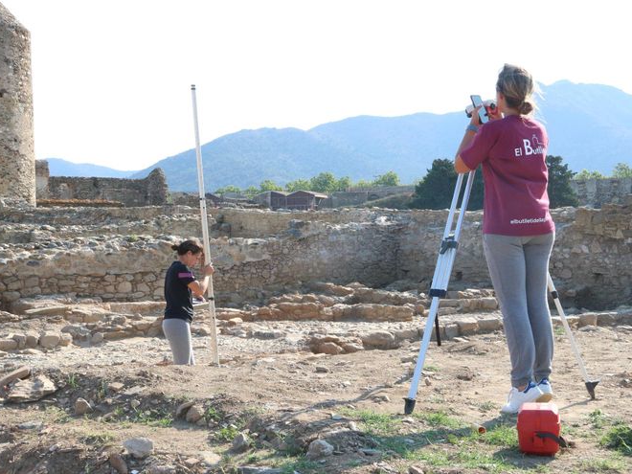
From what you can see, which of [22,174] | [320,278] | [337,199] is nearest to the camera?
[320,278]

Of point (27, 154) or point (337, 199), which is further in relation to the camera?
point (337, 199)

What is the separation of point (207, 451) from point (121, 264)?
867 centimetres

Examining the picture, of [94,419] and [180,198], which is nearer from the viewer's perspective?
[94,419]

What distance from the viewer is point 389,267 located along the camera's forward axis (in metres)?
18.4

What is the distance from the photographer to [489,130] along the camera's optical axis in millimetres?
4847

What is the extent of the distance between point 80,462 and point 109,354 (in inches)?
174

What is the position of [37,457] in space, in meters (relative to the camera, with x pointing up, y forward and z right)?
(-1.38, 4.66, -1.74)

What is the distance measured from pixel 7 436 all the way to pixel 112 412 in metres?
0.71

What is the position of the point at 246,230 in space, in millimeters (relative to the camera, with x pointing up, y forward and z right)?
(199, 22406, -2070)

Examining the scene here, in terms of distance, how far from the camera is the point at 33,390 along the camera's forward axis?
571 centimetres

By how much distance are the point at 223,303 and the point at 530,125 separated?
33.3 ft

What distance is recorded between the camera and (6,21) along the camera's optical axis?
27458 millimetres

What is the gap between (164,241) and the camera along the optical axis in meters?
13.3

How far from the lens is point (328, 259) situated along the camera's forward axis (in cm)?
1691

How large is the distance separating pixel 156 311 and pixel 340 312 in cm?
294

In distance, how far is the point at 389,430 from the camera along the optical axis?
439 centimetres

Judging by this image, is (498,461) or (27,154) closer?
(498,461)

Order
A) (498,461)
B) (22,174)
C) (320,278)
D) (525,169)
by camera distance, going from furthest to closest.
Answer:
1. (22,174)
2. (320,278)
3. (525,169)
4. (498,461)

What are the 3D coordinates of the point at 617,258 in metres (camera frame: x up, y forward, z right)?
(-0.39, 14.31, 5.62)

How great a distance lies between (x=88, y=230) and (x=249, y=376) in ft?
40.8

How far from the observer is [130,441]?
4353 mm

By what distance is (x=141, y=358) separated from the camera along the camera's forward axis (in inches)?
332
